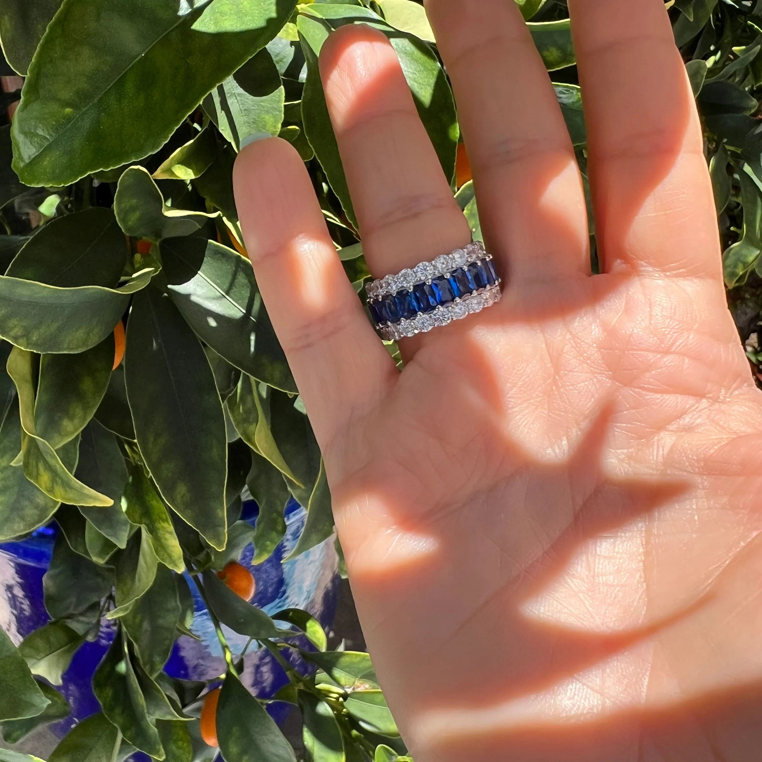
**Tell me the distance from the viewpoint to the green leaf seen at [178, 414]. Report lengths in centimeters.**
The camera is 25 cm from the green leaf seen at [178, 414].

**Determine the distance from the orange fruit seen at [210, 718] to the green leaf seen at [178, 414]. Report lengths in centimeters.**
roughly 16 cm

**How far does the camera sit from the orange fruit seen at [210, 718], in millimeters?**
About 366 mm from the camera.

